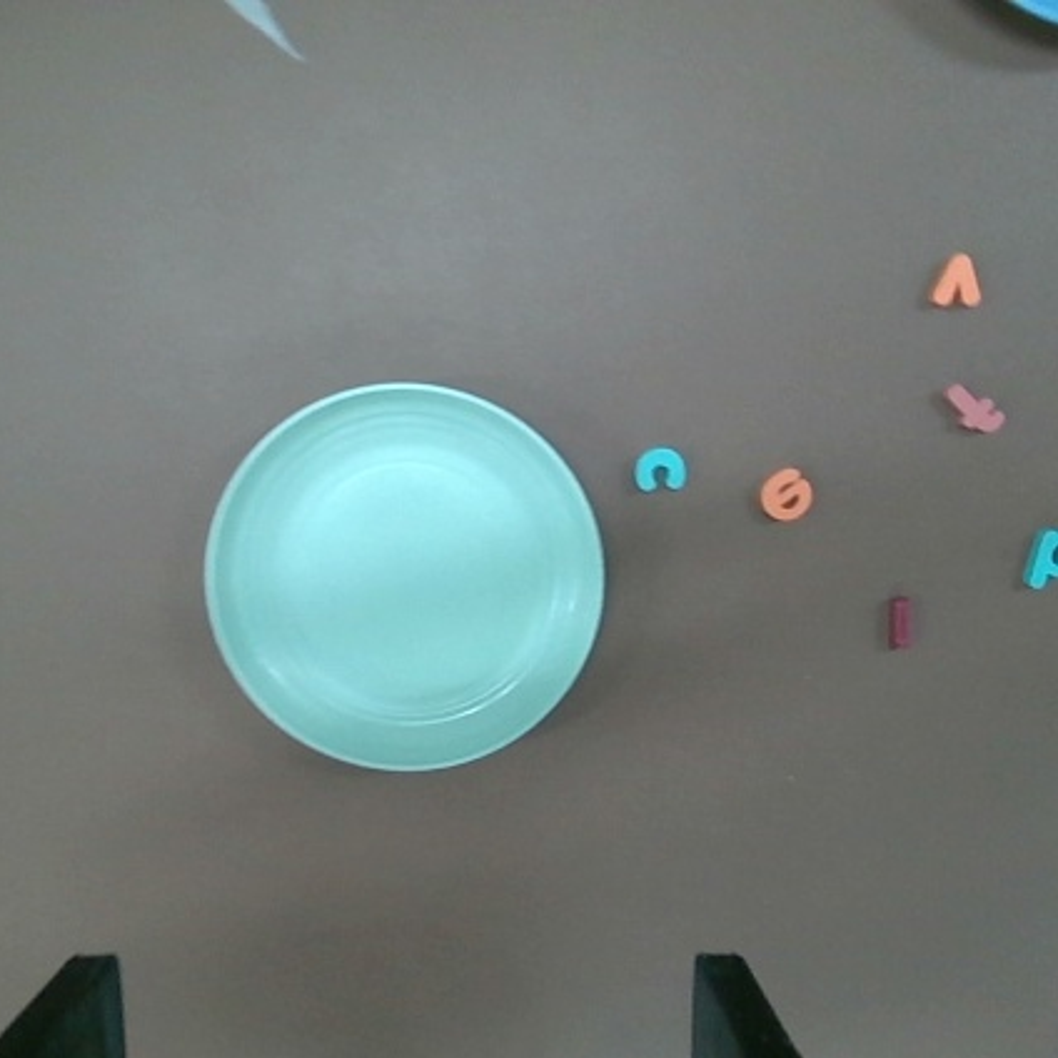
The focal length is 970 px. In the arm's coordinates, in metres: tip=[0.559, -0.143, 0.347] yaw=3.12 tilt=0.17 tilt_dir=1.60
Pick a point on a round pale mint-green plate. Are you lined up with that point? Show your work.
Round pale mint-green plate: at (405, 560)
Spot straight below the gripper: (445, 558)
Gap right in the picture ≈ -0.021 m
Gap up in the picture ≈ 0.000 m
Picture right, in the arm's axes = (cos(yaw), sin(yaw)) = (cos(3.12), sin(3.12)) = (-1.000, 0.022)
Picture up, in the arm's axes = (-sin(yaw), cos(yaw)) = (-0.022, -1.000)
Move = gap right × picture right + gap up × picture up = -0.021 × (-1.000, 0.022) + 0.000 × (-0.022, -1.000) = (0.021, 0.000) m
Target = tip + move = (0.559, -0.143) + (0.021, 0.000) = (0.580, -0.143) m
Length of the move = √(0.021² + 0.000²) = 0.021 m
Lined up (within 0.02 m)? 0.021 ≥ 0.02, so no
